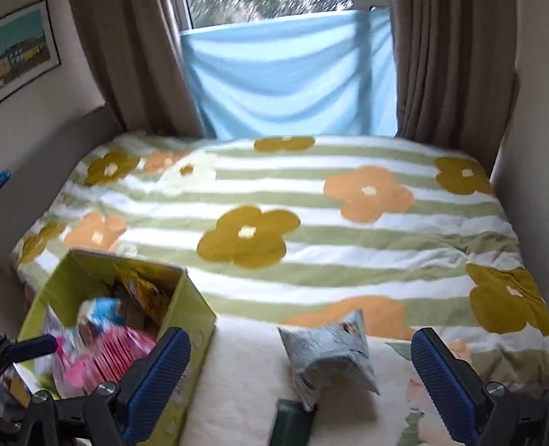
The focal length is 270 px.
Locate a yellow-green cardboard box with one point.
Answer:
(191, 333)

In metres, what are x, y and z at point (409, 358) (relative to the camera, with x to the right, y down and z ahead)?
(0.172, 0.173, 0.289)

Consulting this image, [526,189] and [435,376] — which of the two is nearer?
[435,376]

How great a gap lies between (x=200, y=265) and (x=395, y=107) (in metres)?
1.155

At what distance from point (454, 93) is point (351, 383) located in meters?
1.183

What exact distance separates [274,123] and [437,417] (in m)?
1.445

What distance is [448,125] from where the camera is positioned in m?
0.995

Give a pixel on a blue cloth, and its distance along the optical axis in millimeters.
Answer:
(293, 75), 1234 millimeters

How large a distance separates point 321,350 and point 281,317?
29.5 centimetres

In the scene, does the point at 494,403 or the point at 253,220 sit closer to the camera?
the point at 494,403

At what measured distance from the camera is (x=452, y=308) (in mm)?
446

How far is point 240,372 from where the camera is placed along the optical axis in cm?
32.5

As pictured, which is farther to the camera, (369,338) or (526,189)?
(526,189)

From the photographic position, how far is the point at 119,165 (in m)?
1.181

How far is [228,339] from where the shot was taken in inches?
14.40

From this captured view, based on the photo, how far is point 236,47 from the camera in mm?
1185

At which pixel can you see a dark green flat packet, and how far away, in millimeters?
(292, 435), 245 millimeters

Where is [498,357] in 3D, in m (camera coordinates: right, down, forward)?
(0.422, 0.245, 0.337)

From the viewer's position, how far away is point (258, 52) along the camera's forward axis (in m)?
1.185

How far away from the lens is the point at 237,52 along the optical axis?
47.38 inches

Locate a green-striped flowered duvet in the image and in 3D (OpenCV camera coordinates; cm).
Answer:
(298,217), at (6.9, -1.6, 79.1)

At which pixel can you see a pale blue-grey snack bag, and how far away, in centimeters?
(334, 356), 25.6 centimeters
